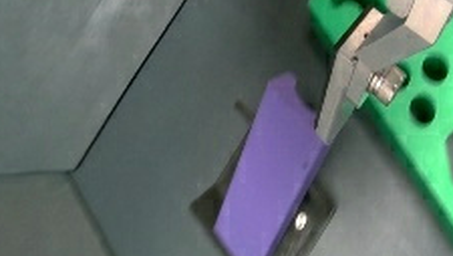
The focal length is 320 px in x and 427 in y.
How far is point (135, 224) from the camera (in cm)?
40.9
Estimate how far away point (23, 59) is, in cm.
40.6
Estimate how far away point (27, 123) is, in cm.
42.1
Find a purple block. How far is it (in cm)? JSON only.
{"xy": [284, 154], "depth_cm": 25.8}
